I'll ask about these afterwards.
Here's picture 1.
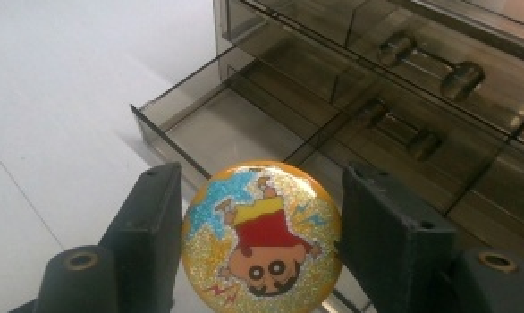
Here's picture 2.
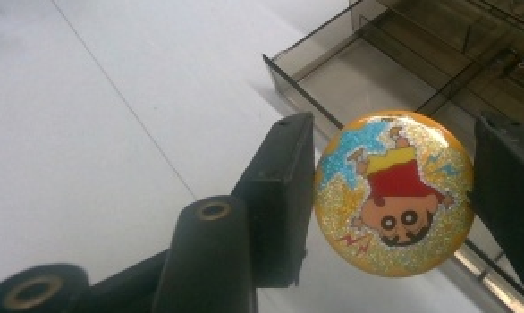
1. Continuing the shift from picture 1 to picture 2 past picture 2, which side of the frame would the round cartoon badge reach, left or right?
right
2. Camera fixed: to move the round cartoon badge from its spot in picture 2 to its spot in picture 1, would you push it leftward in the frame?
yes
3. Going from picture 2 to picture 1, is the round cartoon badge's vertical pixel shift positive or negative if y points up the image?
negative
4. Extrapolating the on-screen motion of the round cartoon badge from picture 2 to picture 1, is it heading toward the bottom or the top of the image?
the bottom
